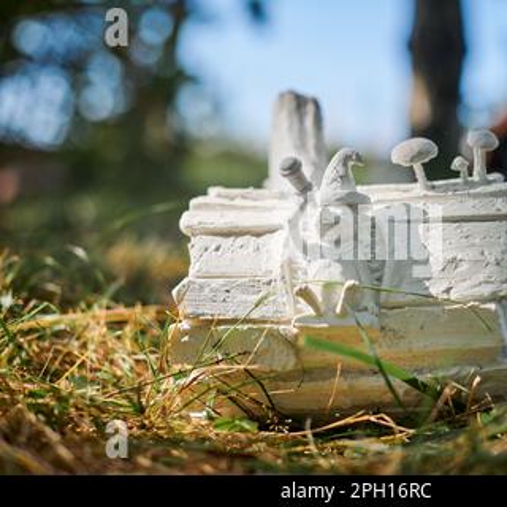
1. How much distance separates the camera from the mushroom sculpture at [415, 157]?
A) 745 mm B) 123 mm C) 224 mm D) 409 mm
A) 745 mm
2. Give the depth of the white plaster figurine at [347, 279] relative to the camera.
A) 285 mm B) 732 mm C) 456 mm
B) 732 mm
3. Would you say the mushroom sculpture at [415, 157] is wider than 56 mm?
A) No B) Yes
A) No
